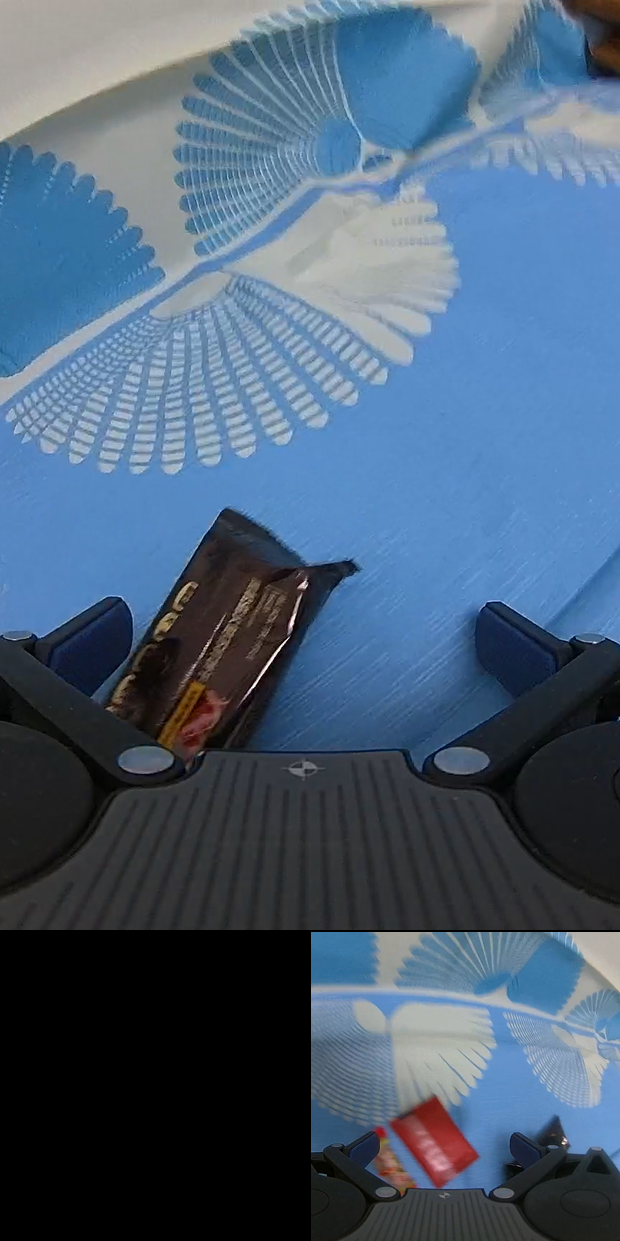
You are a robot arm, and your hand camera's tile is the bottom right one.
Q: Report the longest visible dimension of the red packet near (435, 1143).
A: ~3.0 in
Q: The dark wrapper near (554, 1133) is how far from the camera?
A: ~8.9 in
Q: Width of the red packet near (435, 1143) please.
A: ~2.0 in
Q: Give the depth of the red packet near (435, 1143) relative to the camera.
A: ~7.2 in
